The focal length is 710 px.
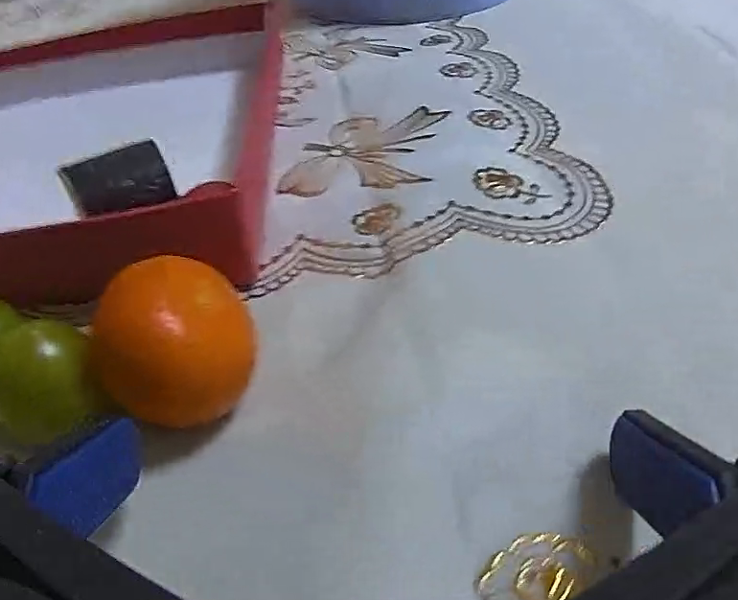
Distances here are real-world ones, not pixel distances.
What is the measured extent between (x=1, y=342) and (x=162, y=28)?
240 millimetres

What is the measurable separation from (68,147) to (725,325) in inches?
11.43

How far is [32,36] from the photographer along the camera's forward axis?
493mm

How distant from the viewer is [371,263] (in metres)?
0.227

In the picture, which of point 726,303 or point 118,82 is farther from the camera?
point 118,82

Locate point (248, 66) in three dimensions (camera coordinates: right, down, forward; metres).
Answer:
(-0.064, -0.123, 0.361)

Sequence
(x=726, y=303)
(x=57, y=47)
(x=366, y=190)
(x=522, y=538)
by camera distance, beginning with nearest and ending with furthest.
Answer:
(x=522, y=538)
(x=726, y=303)
(x=366, y=190)
(x=57, y=47)

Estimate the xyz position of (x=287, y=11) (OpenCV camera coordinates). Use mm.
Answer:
(-56, -193, 451)

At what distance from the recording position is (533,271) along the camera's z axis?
0.705 ft

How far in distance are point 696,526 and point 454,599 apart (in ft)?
0.246

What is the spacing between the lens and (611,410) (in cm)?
16.9

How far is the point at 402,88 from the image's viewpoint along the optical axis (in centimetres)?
32.6

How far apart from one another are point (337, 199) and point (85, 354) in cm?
11.7

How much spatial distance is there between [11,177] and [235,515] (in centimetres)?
22.2

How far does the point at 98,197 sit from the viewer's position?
0.219m

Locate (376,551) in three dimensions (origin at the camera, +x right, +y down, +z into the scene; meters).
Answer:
(0.001, 0.054, 0.147)

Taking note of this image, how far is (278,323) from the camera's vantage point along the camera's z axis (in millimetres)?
210

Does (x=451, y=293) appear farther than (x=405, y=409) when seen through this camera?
Yes

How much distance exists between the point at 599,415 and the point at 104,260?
15.1cm

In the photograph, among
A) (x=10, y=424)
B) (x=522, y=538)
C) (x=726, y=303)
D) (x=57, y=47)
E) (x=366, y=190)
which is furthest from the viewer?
(x=57, y=47)

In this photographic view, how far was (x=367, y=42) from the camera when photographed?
0.382m

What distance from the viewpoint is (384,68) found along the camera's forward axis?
0.348m

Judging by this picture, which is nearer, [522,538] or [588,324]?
[522,538]
